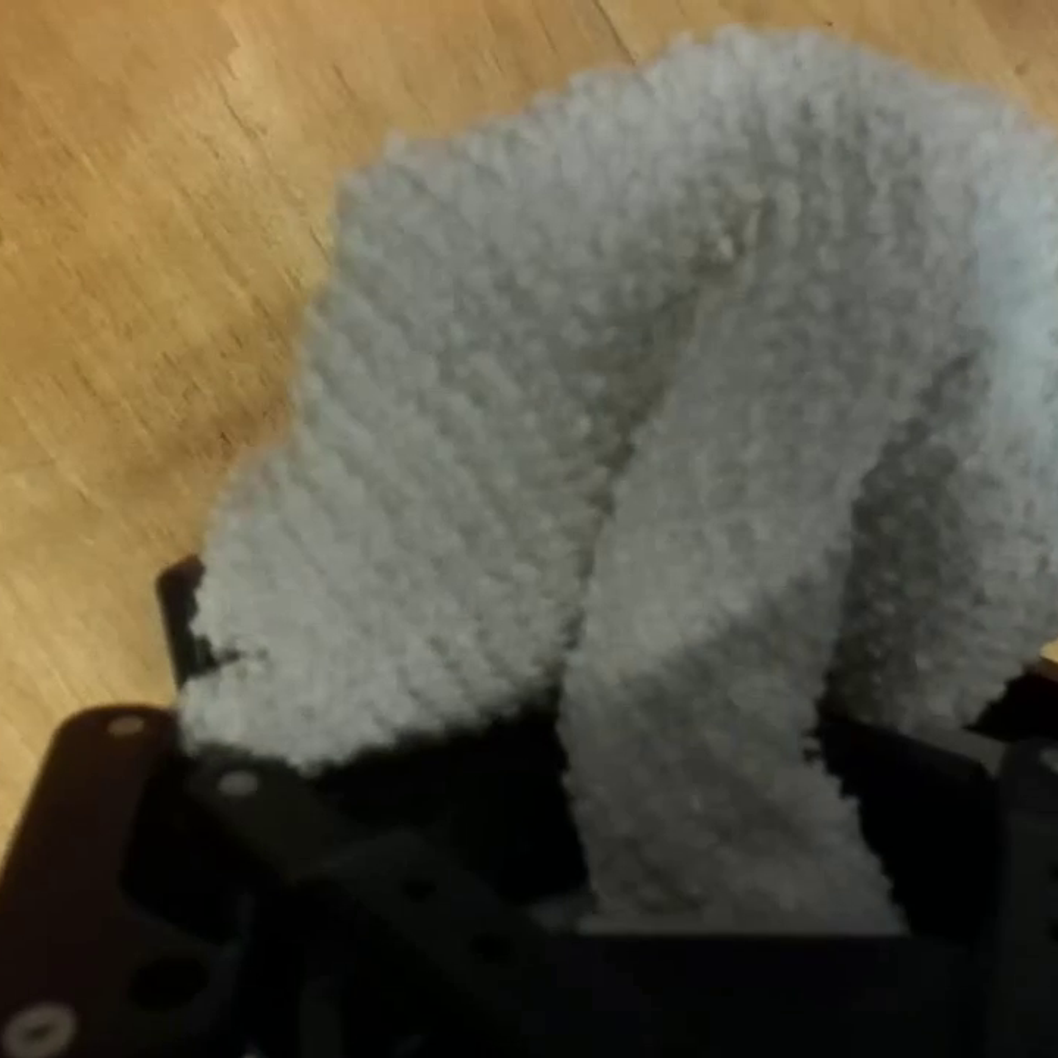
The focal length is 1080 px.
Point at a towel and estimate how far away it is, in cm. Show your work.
Pixel: (786, 384)
Edge pixels: (586, 849), (906, 67)
Size in pixels = √((906 - 586)² + (849 - 67)²) = 845 px
Real size ≈ 8.6 cm
Distance from the camera = focal length × real size / size in pixels = 1080 × 8.6 / 845 = 11.0 cm
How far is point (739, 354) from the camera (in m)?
0.108
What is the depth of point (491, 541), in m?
0.116
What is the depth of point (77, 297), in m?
0.263
